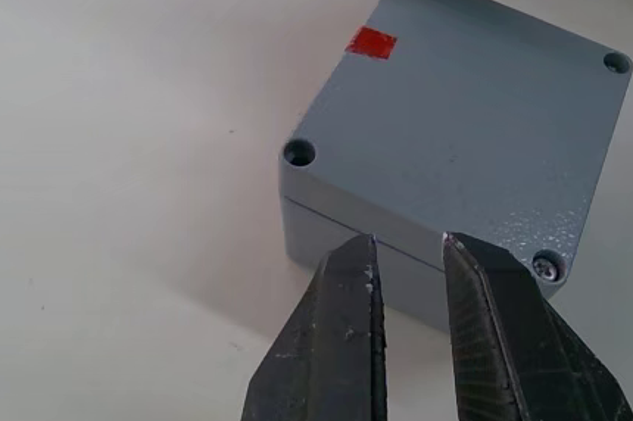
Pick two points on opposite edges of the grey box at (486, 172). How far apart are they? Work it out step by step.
True span ≈ 6.8 cm
Edge pixels: (314, 103), (586, 213)
Apparent span = sqrt((586 - 314)^2 + (213 - 103)^2) = 293 px
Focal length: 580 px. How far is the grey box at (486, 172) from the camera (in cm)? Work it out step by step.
Distance from the camera = focal length * true span / apparent span = 580 * 6.8 / 293 = 13.5 cm
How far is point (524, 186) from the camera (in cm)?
13.3
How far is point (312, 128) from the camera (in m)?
0.137
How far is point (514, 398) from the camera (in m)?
0.061
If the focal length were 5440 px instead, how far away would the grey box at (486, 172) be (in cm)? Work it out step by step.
Distance from the camera = focal length * true span / apparent span = 5440 * 6.8 / 293 = 126.3 cm
